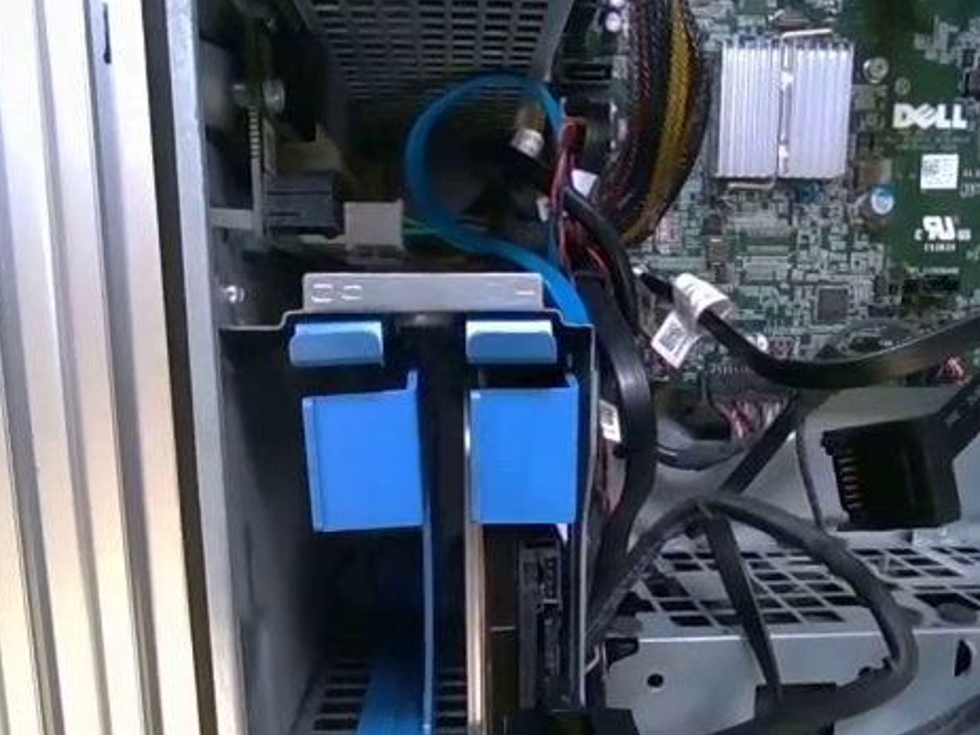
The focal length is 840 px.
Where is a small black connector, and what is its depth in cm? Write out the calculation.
Pixel: (894, 467)
Endpoints: (840, 485), (950, 467)
Span in pixels = sqrt((950 - 840)^2 + (485 - 467)^2) = 111 px
Real span: about 1.4 cm
Depth = focal length * real span / span in pixels = 840 * 1.4 / 111 = 10.6 cm
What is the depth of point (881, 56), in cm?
27.8
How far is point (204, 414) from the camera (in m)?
0.144
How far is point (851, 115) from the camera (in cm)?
28.2
